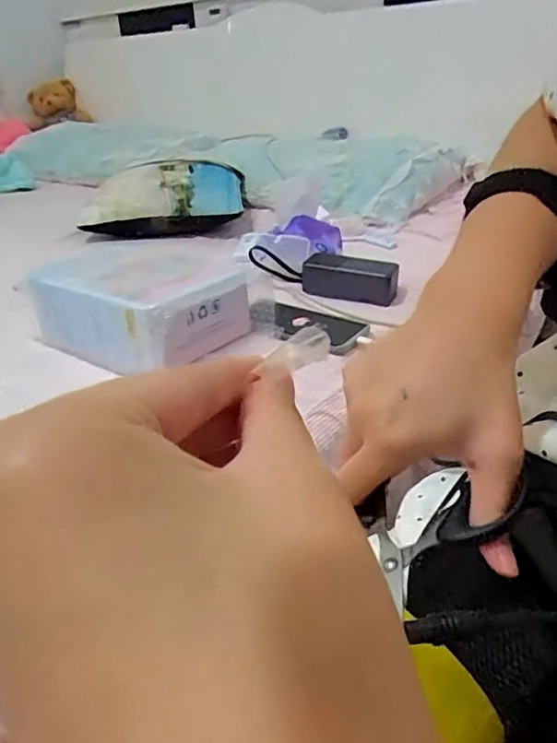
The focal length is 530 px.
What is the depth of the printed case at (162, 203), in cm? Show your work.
Edges: (88, 207), (246, 198)
True size ≈ 32.8 cm
Size in the image = √((246 - 88)² + (207 - 198)²) = 158 px
Distance from the camera = focal length × true size / size in the image = 530 × 32.8 / 158 = 110.0 cm
